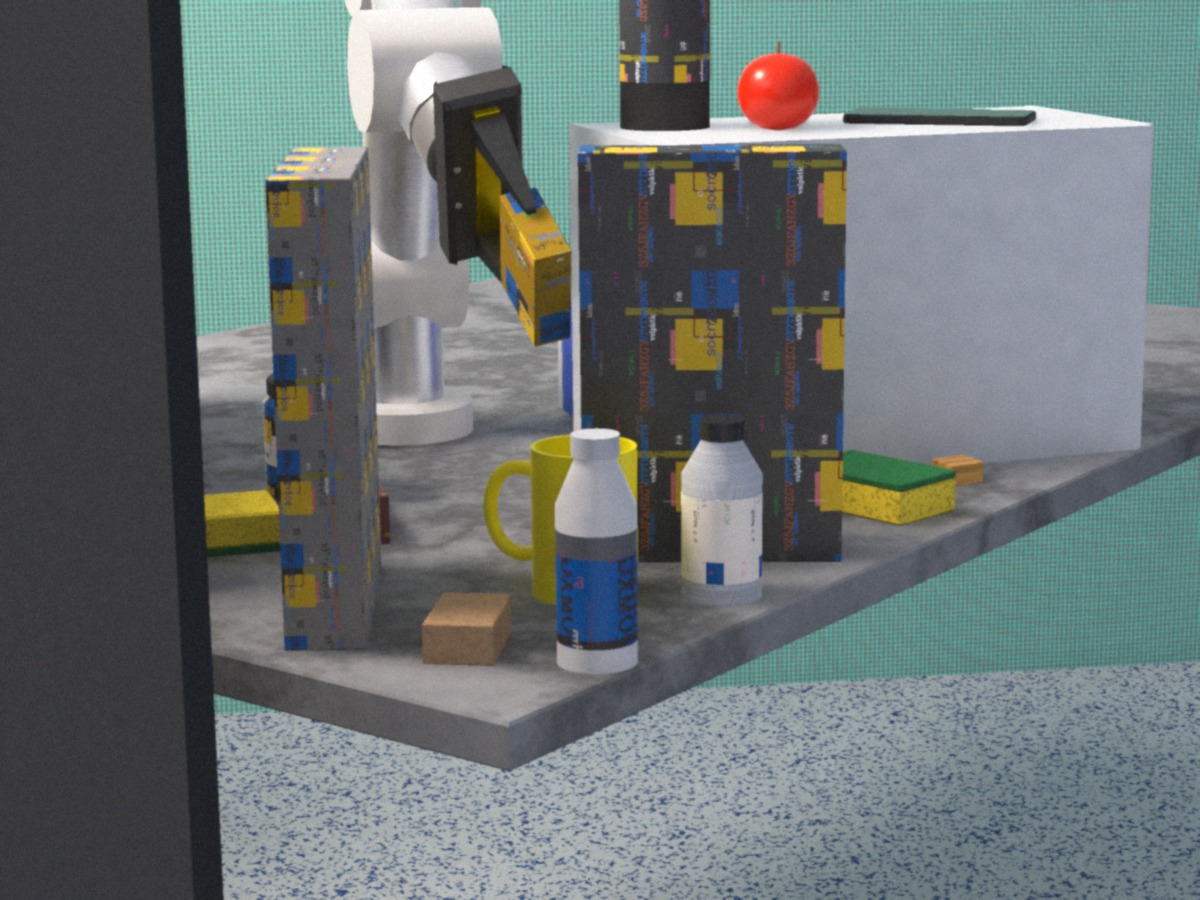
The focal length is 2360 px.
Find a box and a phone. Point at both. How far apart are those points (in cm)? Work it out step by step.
Box: pixel (719, 324), depth ≈ 165.5 cm
Phone: pixel (940, 116), depth ≈ 198.9 cm
Difference across the image ≈ 28.0 cm
Depth difference = 198.9 - 165.5 = 33.4 cm
Total distance = sqrt(difference across the image^2 + depth difference^2) = sqrt(28.0^2 + 33.4^2) = 43.6 cm
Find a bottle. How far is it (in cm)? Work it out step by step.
Position in the image: (721, 517)
Edges: (721, 414), (721, 605)
Apparent size = 605 - 414 = 191 px
Actual size ≈ 12.8 cm
Depth = focal length * actual size / apparent size = 2360 * 12.8 / 191 = 158.2 cm
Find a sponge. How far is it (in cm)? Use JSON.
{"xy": [895, 488], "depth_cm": 178.4}
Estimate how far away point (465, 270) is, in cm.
206.1
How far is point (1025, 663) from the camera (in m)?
4.29
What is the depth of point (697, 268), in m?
1.65
